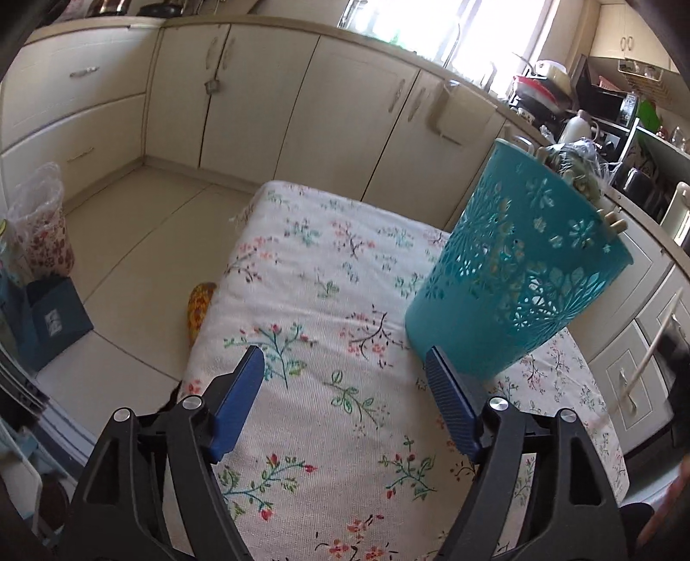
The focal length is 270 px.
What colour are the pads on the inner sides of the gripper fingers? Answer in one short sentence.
The pads on the gripper fingers are blue.
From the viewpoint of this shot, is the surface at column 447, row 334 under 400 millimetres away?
yes
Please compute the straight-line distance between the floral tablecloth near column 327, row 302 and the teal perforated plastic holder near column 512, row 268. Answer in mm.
133 millimetres
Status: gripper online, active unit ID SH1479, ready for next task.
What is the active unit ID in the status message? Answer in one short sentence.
The active unit ID is SH1479.
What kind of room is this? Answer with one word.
Kitchen
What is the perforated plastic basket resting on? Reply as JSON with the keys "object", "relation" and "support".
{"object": "perforated plastic basket", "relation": "on", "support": "table covered with a floral cloth"}
